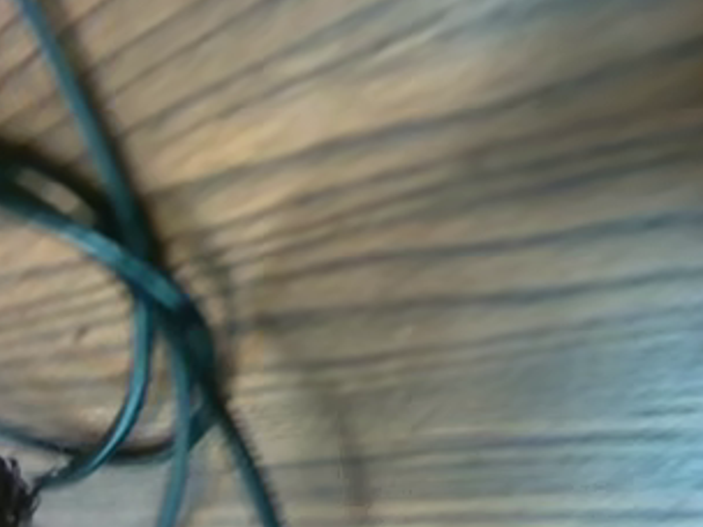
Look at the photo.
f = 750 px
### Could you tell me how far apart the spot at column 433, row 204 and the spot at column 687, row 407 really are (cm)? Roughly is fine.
Estimated: 5 cm.

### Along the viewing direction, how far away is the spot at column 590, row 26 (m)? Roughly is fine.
It's roughly 0.10 m from the lens.

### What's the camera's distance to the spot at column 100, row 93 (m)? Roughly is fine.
Its depth is about 0.15 m.

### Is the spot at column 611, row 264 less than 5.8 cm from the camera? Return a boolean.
False

